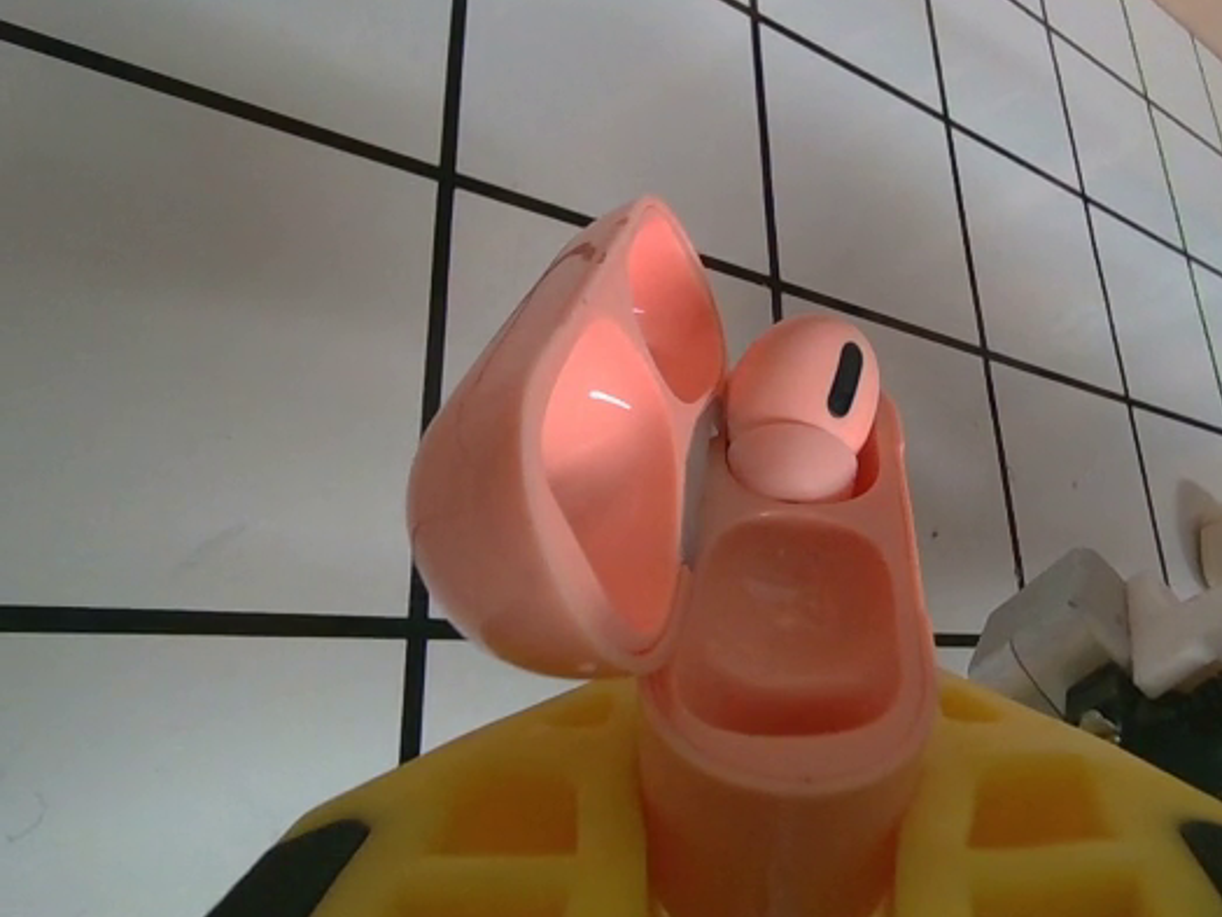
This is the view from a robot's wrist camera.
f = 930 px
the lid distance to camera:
5.9 centimetres
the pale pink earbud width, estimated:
1.5 centimetres
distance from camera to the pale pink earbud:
8.7 centimetres
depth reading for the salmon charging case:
5.4 centimetres
